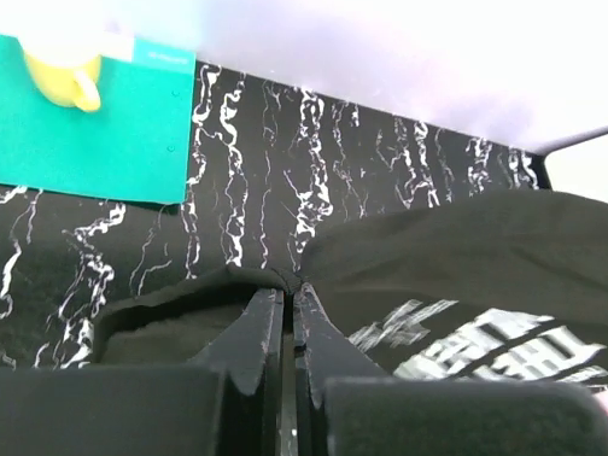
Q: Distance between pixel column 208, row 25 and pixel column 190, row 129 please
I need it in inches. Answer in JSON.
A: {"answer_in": 5.5}
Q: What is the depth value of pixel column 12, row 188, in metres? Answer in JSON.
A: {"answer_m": 0.519}
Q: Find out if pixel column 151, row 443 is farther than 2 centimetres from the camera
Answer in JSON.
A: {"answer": true}
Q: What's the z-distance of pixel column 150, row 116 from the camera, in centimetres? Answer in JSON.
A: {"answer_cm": 61.0}
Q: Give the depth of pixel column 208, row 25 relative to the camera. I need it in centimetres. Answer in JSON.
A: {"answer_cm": 62.7}
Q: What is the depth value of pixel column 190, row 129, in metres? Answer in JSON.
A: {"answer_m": 0.641}
